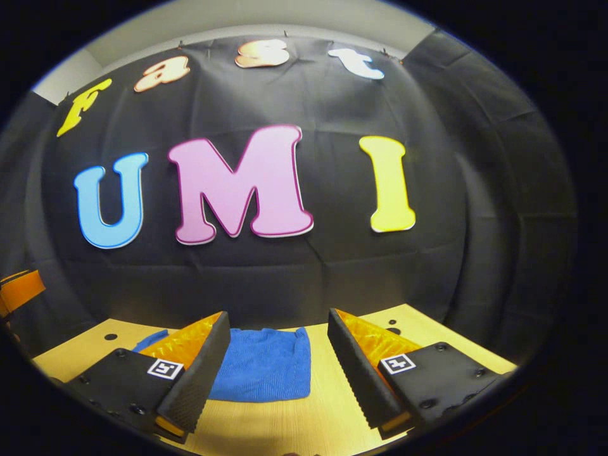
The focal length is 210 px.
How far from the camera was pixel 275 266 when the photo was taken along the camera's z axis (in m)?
0.480

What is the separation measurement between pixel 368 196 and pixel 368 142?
184mm

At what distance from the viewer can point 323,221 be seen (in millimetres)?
488

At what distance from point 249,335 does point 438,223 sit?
686mm

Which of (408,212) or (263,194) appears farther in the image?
(408,212)

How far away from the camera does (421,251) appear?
1.820 feet

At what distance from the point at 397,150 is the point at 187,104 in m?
0.663

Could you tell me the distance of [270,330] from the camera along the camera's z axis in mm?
480

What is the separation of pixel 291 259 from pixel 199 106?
22.34 inches

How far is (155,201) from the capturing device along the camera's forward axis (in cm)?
41.2

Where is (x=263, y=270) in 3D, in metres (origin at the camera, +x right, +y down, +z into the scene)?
(-0.098, 0.116, 0.476)

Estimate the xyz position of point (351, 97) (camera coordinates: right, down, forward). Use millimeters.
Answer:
(175, -484, 531)

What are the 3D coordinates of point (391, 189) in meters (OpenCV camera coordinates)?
(0.245, -0.120, 0.522)

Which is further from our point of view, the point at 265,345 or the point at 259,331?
the point at 259,331

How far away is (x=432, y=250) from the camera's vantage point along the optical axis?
56.4cm

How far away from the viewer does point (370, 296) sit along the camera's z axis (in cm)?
54.3

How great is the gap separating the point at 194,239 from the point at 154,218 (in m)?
0.132

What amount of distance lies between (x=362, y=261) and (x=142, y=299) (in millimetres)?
652

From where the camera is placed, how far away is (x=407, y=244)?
21.34 inches

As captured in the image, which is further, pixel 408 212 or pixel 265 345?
pixel 408 212

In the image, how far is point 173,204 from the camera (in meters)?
0.423
